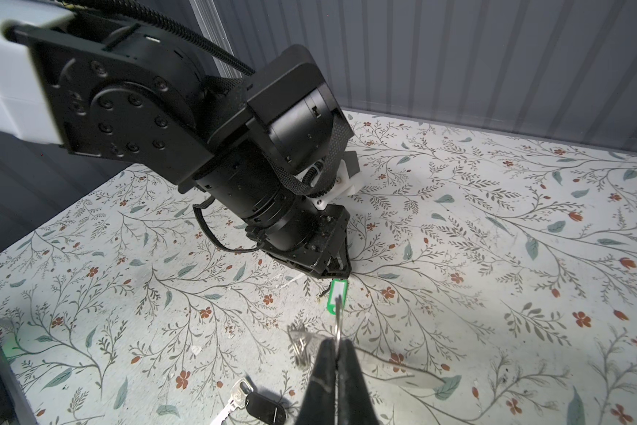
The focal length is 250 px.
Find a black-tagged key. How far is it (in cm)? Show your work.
Position in the image: (261, 406)
Edge pixels: (246, 400), (285, 420)
Size in pixels = sqrt((285 - 246)**2 + (420 - 400)**2) = 44 px
Physical size ~ 4.6 cm
Depth = focal length * physical size / size in pixels = 250 * 4.6 / 44 = 26.1 cm
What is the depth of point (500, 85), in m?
0.47
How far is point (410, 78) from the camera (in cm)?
55.4
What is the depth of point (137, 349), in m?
0.32
